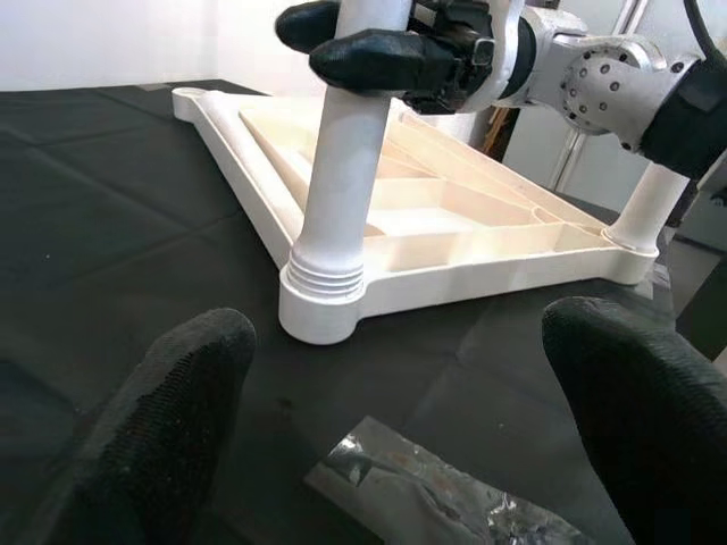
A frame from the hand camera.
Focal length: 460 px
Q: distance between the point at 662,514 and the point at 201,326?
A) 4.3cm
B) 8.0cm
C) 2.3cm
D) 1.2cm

B) 8.0cm

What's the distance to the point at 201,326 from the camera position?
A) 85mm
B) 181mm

A) 85mm

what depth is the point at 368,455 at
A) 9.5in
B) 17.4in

A) 9.5in

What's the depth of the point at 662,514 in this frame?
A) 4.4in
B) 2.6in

B) 2.6in

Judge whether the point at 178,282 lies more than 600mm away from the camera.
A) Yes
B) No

B) No

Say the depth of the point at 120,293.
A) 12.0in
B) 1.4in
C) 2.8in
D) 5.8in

A) 12.0in

